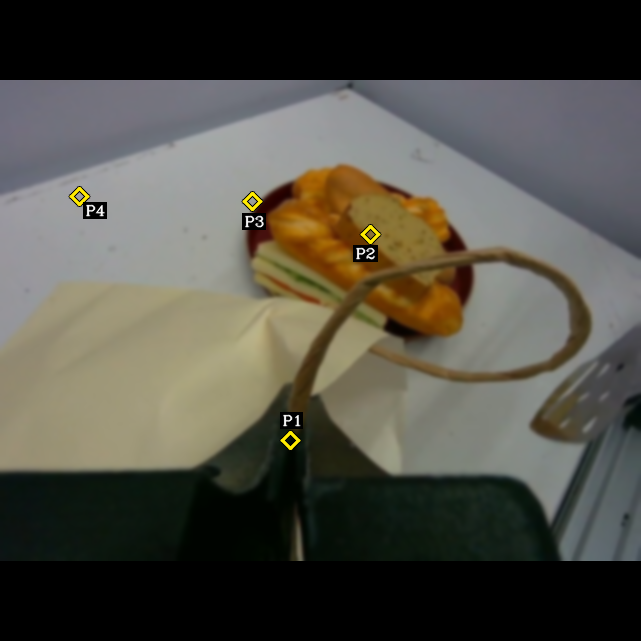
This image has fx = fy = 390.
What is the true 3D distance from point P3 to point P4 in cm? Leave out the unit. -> 22.4
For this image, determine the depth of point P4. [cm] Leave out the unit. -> 50.7
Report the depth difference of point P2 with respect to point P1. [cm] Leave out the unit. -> 26.3
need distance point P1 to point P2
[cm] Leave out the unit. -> 28.9
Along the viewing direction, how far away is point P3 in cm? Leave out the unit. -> 56.1
